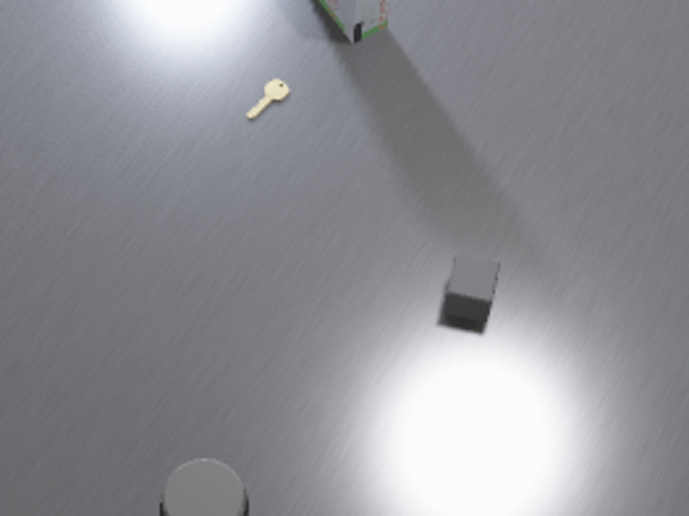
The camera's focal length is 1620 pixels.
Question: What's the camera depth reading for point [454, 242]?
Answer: The camera is 1.36 meters from point [454, 242].

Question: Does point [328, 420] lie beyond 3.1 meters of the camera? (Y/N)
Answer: N

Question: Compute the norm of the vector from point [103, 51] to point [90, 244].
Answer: Looks like 0.20 meters.

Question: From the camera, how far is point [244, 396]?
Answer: About 1.28 meters from the camera.

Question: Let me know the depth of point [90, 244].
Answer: Maybe 1.35 meters.

